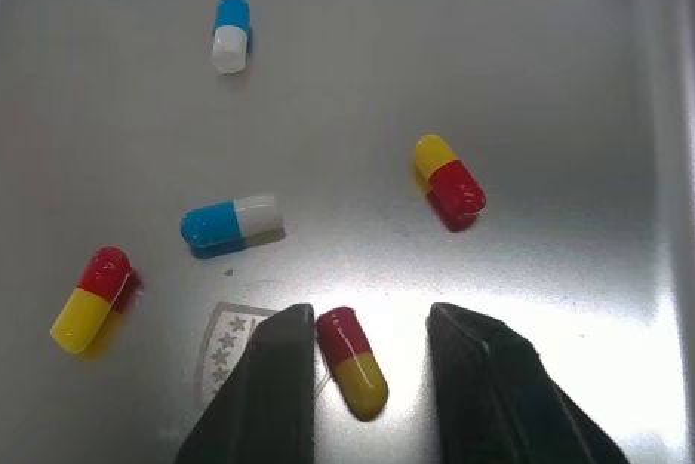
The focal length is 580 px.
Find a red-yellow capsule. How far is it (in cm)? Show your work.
Pixel: (351, 360)
Endpoints: (328, 311), (376, 416)
Span in pixels = sqrt((376 - 328)^2 + (416 - 311)^2) = 115 px
True span: about 2.0 cm
Distance = focal length * true span / span in pixels = 580 * 2.0 / 115 = 10.1 cm
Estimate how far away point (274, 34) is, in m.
0.14
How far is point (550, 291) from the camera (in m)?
0.11
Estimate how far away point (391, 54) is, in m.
0.13
